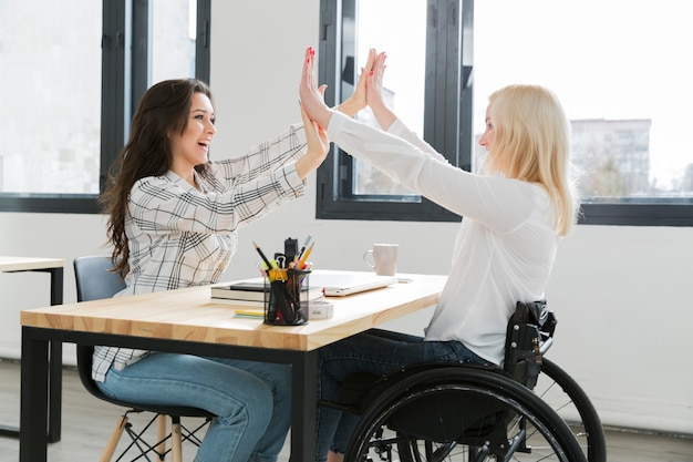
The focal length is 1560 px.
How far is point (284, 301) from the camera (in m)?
2.886
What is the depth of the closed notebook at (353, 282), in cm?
354.5
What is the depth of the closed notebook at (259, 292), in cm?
325.1
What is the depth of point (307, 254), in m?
2.931
